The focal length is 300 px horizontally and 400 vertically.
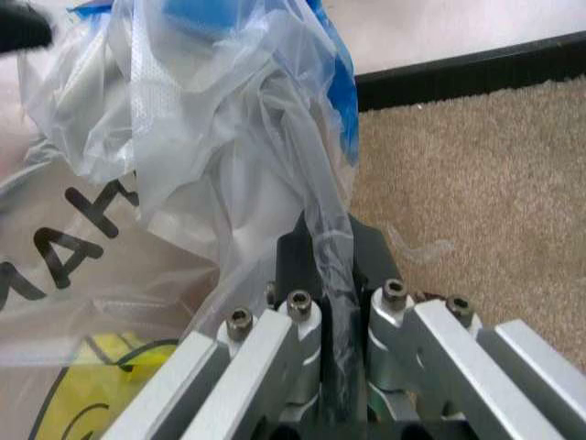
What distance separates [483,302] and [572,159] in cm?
16.8

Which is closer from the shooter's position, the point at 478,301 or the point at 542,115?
the point at 478,301

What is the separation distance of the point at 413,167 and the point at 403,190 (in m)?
0.030

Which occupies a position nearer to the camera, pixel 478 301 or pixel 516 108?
pixel 478 301

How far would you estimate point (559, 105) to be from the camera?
0.363 meters

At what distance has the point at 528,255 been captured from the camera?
0.322 m

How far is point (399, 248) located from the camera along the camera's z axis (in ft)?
1.217

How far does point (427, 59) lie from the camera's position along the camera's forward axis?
0.388m

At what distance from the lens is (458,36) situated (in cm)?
36.0

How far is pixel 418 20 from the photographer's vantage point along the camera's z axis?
1.171 feet

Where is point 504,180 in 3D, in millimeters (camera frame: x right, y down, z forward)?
(262, -39, 358)

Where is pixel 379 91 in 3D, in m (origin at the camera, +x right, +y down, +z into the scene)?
(0.130, -0.143, 0.430)

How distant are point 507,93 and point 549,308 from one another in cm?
21.6

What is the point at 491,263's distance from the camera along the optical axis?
0.331 metres

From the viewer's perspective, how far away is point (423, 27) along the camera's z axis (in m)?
0.360

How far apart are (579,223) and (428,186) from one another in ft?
0.498

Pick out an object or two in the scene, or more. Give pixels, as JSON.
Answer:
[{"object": "bag", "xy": [211, 137]}]
